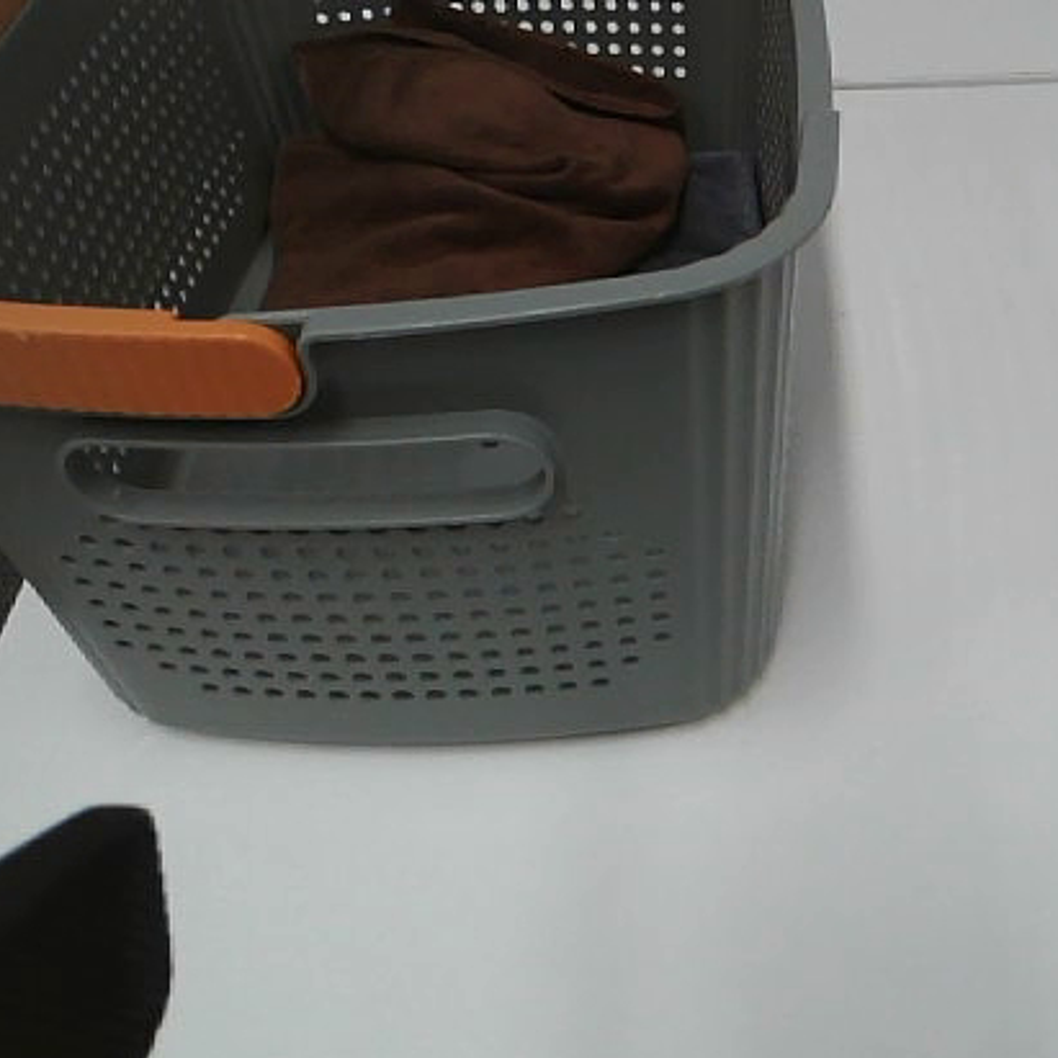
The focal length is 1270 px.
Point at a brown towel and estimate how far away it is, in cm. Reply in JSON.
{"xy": [472, 168], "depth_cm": 51.8}
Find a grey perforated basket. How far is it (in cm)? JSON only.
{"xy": [420, 539], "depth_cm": 32.1}
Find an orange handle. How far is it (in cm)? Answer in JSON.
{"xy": [75, 348], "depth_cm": 26.1}
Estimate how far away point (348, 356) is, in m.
0.27
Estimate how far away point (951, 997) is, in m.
0.35
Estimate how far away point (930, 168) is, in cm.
60.0
